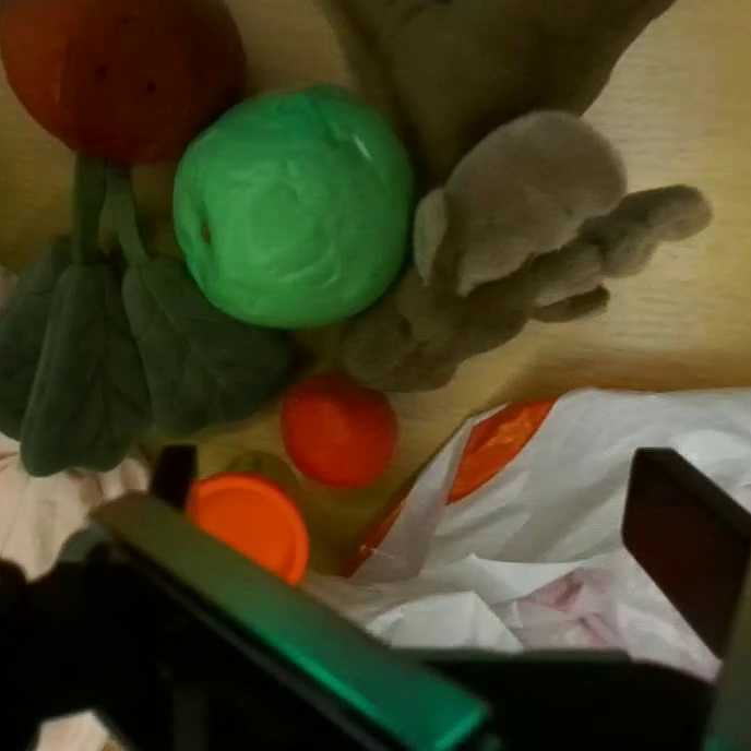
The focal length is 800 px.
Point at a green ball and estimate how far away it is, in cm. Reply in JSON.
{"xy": [295, 205], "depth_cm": 23.9}
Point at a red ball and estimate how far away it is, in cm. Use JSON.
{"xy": [338, 432], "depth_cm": 29.8}
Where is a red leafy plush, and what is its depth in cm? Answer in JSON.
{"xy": [119, 63], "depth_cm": 25.4}
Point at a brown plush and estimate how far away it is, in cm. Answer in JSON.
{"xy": [523, 199], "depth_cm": 23.1}
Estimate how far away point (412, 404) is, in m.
0.325
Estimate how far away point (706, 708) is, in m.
0.083
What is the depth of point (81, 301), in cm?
28.5
